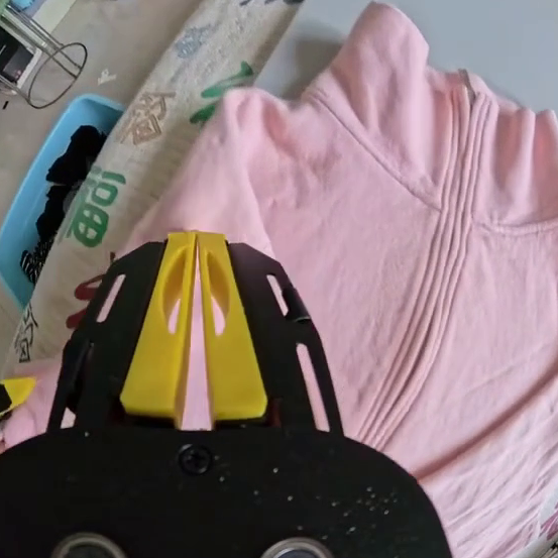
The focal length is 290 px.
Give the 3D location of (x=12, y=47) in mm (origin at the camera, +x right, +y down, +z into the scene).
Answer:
(-1740, -1608, 965)

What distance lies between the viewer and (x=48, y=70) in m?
1.174

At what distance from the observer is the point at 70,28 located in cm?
114.5

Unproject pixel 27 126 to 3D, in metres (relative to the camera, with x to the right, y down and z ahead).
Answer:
(-1.594, -0.990, 1.210)

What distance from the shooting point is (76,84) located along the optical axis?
1.175 meters

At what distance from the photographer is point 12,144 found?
4.019ft

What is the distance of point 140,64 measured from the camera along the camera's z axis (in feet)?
3.777

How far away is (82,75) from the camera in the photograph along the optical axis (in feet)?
3.837

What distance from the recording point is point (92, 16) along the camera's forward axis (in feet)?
3.719

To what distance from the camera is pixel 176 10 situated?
1.115m

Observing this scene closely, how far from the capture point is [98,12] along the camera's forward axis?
113.0cm
